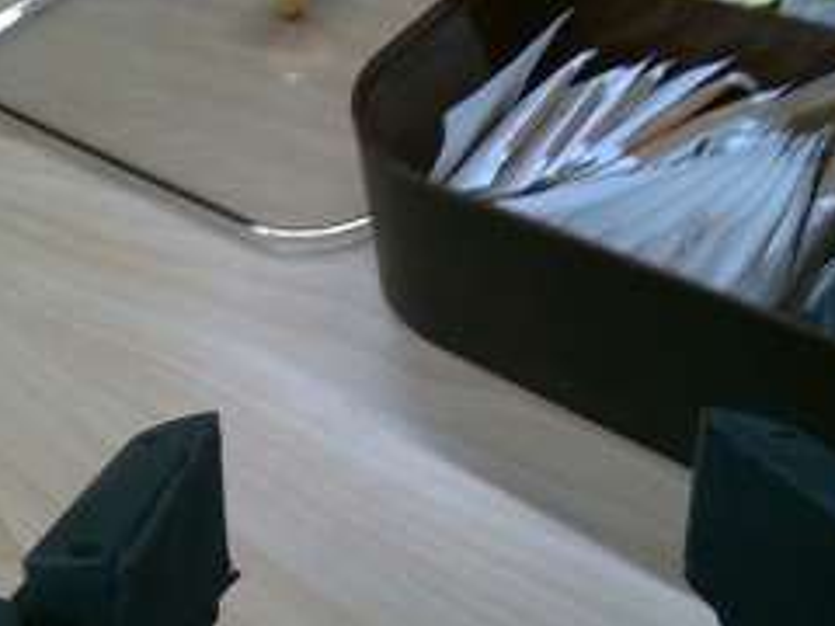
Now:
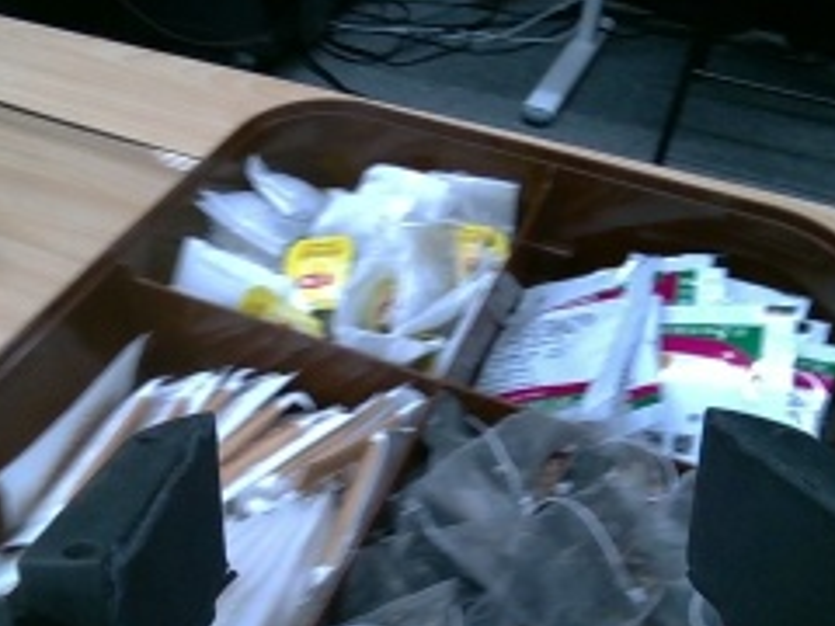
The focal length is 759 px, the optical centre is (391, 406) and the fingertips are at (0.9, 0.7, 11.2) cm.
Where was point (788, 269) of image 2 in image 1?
out of view
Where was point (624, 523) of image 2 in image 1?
out of view
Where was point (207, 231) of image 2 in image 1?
out of view
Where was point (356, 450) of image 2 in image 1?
out of view
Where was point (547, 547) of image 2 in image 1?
out of view
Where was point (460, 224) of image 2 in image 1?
out of view
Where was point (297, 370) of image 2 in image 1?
[733, 57]
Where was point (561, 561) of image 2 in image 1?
out of view
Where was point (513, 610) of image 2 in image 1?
out of view
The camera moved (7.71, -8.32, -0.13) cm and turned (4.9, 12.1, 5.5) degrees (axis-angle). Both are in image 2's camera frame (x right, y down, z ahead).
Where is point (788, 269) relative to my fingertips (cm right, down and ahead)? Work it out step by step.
Same point in image 1: out of view, so can't triangulate
Depth ≈ 29.4 cm
Right of the camera = (x - centre x) × depth / focal length = (788 - 391) × 29.4 / 759 = 15.4 cm
Down from the camera = (y - centre y) × depth / focal length = (269 - 406) × 29.4 / 759 = -5.3 cm
From the fingertips = (right, down, depth) - fingertips = (15.4, -5.3, 29.4) - (0.9, 0.7, 11.2) = (14.5, -6.0, 18.2) cm
Between the fingers? no
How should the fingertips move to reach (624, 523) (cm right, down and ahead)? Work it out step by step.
Same point in image 1: out of view, so can't triangulate
Depth ≈ 20.4 cm
Right of the camera = (x - centre x) × depth / focal length = (624 - 391) × 20.4 / 759 = 6.3 cm
Down from the camera = (y - centre y) × depth / focal length = (523 - 406) × 20.4 / 759 = 3.1 cm
From the fingertips = (right, down, depth) - fingertips = (6.3, 3.1, 20.4) - (0.9, 0.7, 11.2) = (5.4, 2.4, 9.2) cm
Between the fingers? no
